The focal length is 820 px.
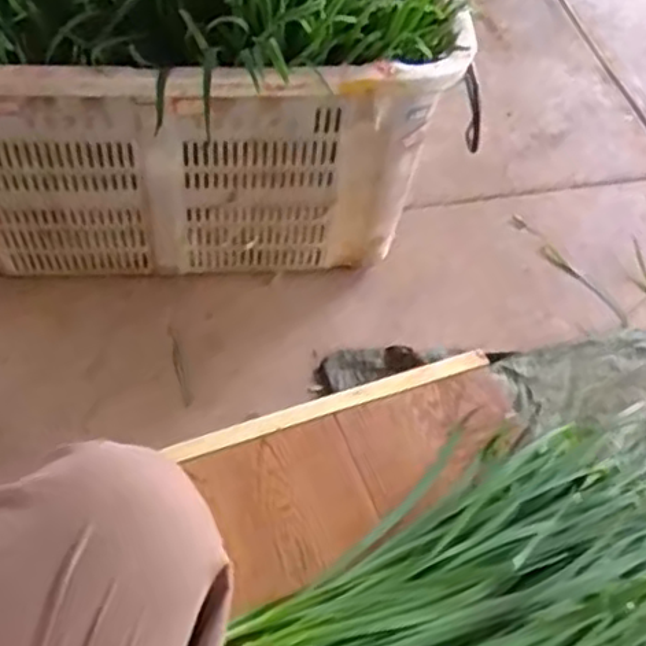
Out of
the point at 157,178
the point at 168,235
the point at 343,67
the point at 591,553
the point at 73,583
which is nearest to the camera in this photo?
the point at 73,583

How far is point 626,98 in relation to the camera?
1.317 metres

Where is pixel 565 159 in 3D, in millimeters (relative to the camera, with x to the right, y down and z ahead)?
(374, -254, 1263)

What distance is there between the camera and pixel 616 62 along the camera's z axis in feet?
4.470

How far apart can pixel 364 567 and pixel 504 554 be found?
0.327 feet

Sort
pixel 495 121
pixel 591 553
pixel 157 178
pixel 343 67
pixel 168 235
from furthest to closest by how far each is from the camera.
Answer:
pixel 495 121 > pixel 168 235 > pixel 157 178 > pixel 343 67 > pixel 591 553

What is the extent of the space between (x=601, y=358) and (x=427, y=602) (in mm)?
542

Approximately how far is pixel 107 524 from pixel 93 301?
0.608m

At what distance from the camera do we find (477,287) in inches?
42.33

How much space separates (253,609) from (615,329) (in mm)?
647

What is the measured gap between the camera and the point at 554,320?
3.465 feet

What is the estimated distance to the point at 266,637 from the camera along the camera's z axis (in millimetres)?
566

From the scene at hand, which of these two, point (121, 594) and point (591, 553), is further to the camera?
point (591, 553)

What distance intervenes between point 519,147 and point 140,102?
2.249 ft

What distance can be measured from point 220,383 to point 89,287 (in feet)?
0.684

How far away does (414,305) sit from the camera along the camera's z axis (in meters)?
1.055

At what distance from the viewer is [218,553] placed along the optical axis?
17.63 inches

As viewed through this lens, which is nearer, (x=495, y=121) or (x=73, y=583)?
(x=73, y=583)

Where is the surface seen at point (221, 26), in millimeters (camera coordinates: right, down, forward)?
(-92, -267, 714)

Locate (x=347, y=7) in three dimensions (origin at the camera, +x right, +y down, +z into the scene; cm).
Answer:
(2.3, -29.9, 75.4)

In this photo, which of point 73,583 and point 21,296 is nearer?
point 73,583

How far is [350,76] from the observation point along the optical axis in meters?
0.788

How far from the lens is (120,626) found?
0.410 metres
